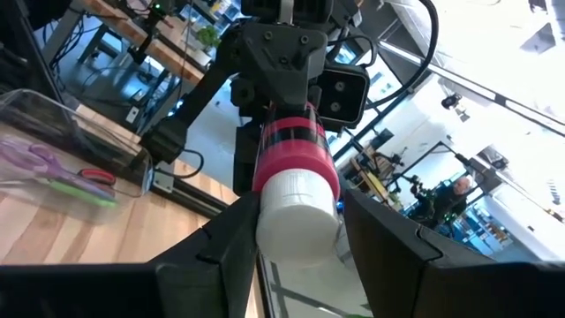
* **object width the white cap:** 2.5 cm
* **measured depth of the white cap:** 8.9 cm
